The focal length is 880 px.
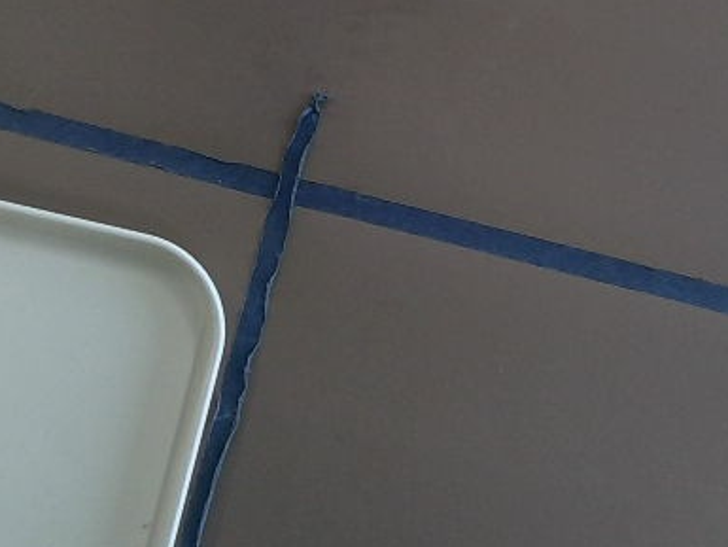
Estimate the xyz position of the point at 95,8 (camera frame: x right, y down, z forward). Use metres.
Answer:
(-0.099, -0.098, 0.324)

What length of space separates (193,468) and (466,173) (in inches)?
5.72

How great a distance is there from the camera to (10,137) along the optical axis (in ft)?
1.057

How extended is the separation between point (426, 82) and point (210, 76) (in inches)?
3.14

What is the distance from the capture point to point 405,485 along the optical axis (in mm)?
321

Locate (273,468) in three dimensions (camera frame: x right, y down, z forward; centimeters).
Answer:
(-3.3, 7.0, 32.0)

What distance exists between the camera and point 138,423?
0.317 m

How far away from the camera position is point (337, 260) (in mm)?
323

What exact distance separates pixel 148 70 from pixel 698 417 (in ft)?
0.786

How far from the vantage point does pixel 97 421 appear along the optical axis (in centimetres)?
31.7

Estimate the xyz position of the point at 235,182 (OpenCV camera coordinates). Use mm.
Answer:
(-47, -33, 323)

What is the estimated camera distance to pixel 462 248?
324 mm

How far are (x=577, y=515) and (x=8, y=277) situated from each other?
222mm

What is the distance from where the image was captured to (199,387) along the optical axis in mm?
313

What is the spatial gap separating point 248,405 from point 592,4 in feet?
0.646

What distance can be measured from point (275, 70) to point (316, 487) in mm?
153

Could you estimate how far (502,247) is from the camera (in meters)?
0.324

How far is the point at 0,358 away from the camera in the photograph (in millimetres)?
317
